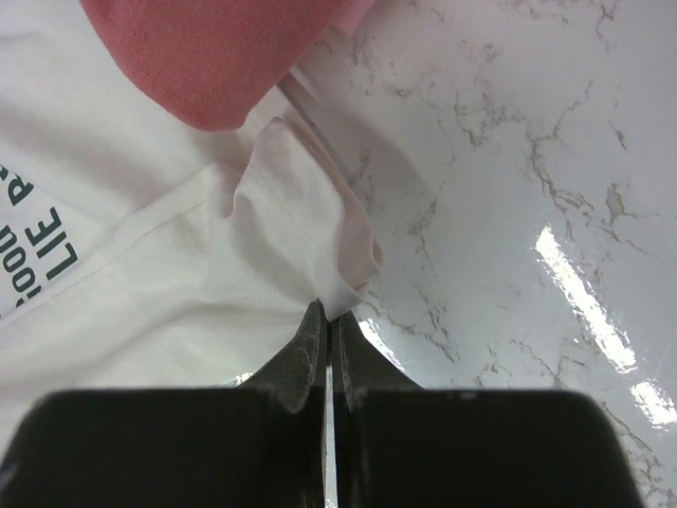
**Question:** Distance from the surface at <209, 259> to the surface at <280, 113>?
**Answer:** I get 7.1 cm.

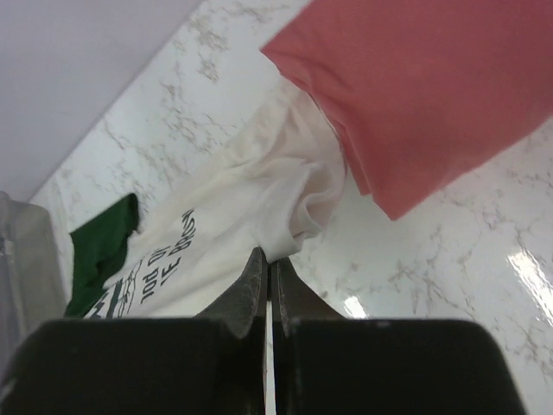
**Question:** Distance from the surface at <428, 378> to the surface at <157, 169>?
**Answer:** I get 56.5 cm.

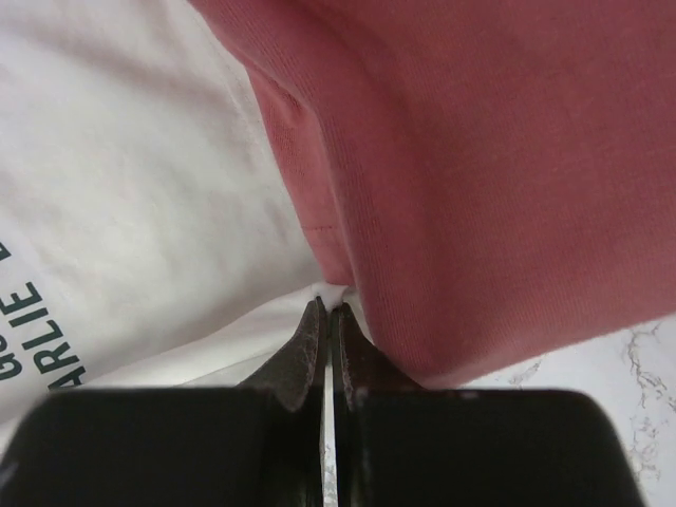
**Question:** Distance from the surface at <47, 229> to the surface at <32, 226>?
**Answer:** I get 0.9 cm.

